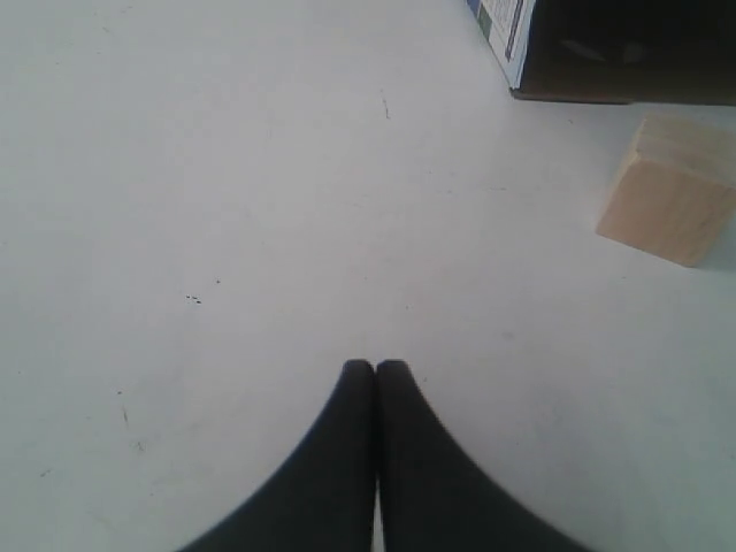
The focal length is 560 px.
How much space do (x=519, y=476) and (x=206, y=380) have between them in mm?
144

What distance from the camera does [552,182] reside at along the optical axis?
395 millimetres

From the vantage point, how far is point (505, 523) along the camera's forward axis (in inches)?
2.51

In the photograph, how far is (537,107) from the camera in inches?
18.18

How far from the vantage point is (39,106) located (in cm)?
40.6

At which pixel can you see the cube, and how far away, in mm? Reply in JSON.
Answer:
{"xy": [673, 190], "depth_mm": 319}

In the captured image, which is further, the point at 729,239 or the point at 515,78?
the point at 515,78

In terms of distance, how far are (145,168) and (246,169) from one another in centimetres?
6.4

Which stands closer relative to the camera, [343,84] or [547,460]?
[547,460]

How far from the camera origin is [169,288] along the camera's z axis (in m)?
0.299

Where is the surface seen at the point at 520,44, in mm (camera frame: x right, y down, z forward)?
(120, -160, 442)

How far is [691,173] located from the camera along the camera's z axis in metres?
0.311

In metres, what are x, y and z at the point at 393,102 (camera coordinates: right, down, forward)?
(0.022, -0.117, 0.450)

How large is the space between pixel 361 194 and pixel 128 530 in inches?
8.85

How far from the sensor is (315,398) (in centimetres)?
26.0

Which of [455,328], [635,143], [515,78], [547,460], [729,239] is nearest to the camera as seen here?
[547,460]

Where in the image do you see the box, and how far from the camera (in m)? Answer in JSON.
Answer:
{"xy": [621, 47], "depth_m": 0.523}

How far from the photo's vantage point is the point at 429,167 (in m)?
0.395

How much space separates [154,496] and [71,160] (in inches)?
9.24
